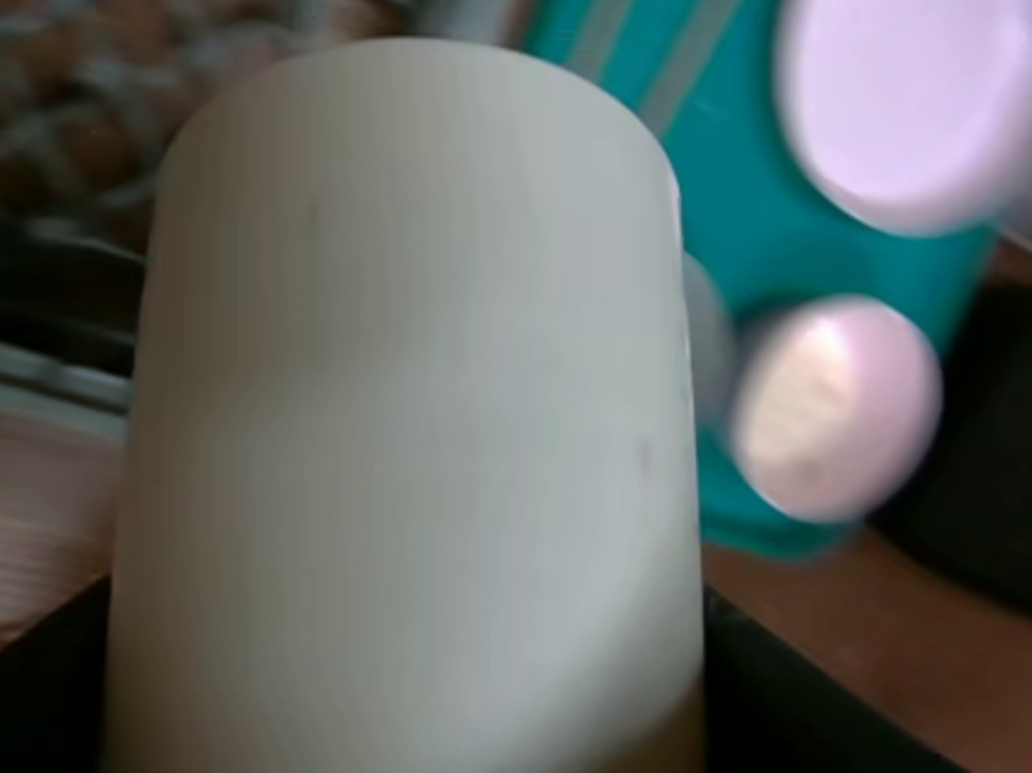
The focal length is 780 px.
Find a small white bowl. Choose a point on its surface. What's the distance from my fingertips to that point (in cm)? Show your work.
Where the fingertips would meet: at (397, 619), depth ≈ 9.5 cm
Small white bowl: at (838, 399), depth ≈ 44.8 cm
Forward = object depth - fingertip depth = 44.8 - 9.5 = 35.3 cm
Right of the fingertips ≈ 25.1 cm
Down from the fingertips ≈ -0.1 cm
Distance = √(forward² + right² + down²) = √(35.3² + 25.1² + (-0.1)²) = 43.3 cm
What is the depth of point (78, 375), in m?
0.29
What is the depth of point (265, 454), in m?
0.07
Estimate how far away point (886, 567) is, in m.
0.51
